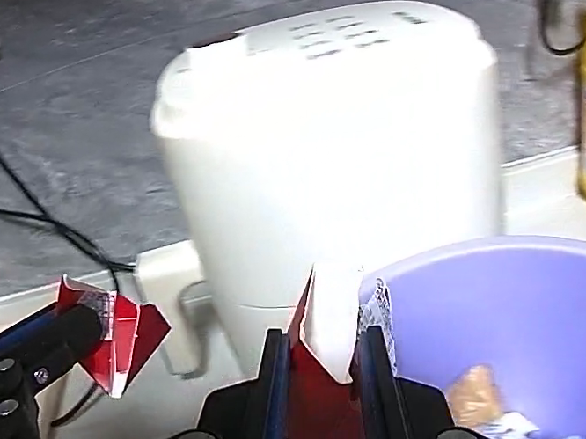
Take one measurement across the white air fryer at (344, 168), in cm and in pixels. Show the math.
Actual size ≈ 18.4 cm
Edge pixels: (186, 222), (500, 116)
Apparent size = √((500 - 186)² + (222 - 116)²) = 331 px
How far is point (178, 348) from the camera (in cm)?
41.1
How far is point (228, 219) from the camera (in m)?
0.28
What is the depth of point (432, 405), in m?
0.09
